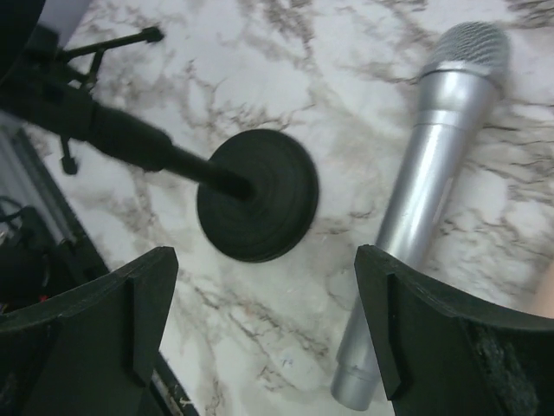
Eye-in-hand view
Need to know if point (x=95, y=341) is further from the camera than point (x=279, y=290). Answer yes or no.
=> no
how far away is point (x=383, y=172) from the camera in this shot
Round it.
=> 24 centimetres
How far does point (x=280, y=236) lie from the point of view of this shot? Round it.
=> 25 centimetres
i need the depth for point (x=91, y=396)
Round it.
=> 8 centimetres
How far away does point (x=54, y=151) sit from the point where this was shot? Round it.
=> 44 centimetres
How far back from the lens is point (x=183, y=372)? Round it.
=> 28 centimetres
